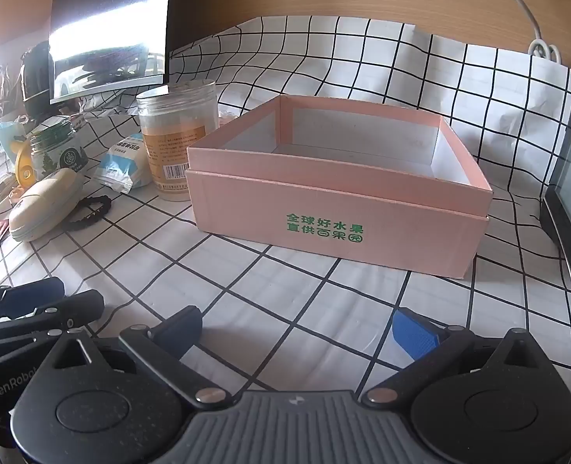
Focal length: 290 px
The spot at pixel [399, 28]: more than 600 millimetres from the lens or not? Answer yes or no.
no
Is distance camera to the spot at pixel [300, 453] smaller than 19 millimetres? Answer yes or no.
no
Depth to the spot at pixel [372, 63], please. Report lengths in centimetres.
31.5 centimetres, roughly.
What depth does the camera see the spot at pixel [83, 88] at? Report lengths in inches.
Around 20.8 inches.
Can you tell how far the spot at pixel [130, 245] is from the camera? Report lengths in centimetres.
Estimated at 21.0 centimetres.
